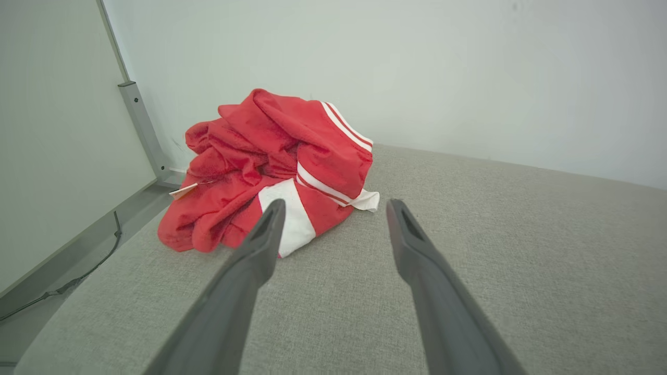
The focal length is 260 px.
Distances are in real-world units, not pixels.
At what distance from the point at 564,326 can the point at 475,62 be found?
0.477 meters

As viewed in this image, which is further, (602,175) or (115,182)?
(115,182)

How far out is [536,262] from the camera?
23.3cm

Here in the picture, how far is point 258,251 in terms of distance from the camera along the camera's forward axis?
7.7 centimetres

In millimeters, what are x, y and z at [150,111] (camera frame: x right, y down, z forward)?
(-551, -211, 757)

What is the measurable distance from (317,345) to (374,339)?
42 mm

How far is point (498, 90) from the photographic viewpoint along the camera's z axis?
512 mm

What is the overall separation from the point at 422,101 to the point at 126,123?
792 mm

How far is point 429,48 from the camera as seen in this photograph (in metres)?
0.503

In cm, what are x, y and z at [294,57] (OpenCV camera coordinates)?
(-8.5, -28.1, 57.3)

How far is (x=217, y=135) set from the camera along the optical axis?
243 millimetres

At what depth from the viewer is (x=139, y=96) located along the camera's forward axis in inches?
28.09

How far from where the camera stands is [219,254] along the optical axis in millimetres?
240

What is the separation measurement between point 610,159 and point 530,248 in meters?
0.510

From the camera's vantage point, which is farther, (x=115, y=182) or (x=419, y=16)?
(x=115, y=182)

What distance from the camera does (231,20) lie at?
1.840 feet

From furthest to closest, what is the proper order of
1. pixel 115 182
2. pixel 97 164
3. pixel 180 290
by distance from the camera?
pixel 115 182 → pixel 97 164 → pixel 180 290

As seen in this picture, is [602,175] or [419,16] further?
[602,175]

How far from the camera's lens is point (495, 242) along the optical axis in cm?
25.3

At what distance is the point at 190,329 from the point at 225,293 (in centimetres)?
1.1

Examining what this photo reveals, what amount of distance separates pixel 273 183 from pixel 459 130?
490 mm

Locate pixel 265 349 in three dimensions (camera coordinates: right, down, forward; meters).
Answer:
(-0.048, 0.123, 0.182)

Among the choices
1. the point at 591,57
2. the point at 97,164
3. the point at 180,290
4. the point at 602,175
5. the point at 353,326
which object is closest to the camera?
the point at 353,326
